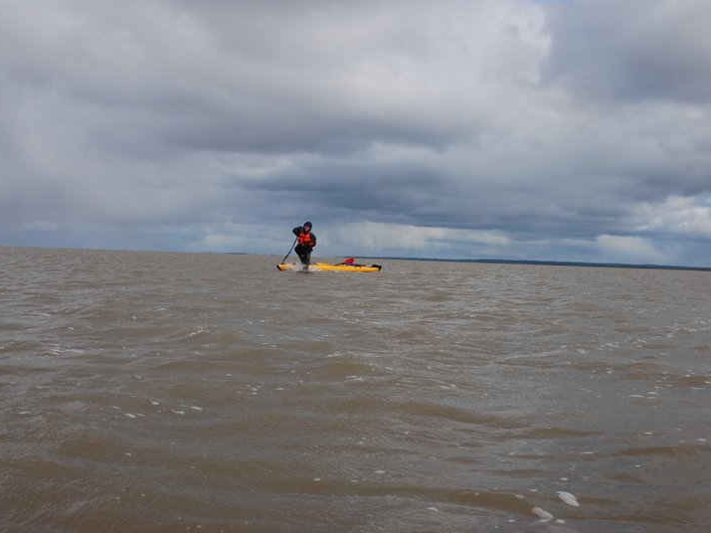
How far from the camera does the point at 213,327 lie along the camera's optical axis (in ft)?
34.1

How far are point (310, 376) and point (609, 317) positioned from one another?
36.5 ft

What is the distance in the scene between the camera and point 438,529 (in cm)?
323

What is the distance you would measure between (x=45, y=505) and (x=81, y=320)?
339 inches

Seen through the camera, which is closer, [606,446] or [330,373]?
[606,446]

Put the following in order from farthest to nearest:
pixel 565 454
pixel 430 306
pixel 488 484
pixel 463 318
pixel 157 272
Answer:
pixel 157 272, pixel 430 306, pixel 463 318, pixel 565 454, pixel 488 484

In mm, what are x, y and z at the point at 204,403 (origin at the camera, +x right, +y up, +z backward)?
(-1708, -1549, -5847)

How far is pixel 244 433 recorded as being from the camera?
16.3 ft

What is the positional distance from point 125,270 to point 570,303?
25.5 metres

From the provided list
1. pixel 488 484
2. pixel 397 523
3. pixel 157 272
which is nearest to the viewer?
pixel 397 523

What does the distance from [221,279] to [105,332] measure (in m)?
16.5

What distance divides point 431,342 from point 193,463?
633cm

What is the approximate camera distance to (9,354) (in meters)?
7.67

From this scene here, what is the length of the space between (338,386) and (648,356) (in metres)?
6.05

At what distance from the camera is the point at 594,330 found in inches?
480

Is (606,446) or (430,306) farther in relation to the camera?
(430,306)

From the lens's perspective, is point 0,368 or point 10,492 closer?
point 10,492

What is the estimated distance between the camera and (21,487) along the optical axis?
11.7 ft

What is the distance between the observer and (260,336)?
9.83 meters

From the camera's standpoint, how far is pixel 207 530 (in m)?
3.14

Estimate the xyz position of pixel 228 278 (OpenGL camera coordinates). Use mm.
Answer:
(-6729, -670, -27342)

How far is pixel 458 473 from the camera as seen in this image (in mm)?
4129

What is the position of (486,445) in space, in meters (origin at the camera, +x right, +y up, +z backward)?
(1.23, -1.68, -4.82)
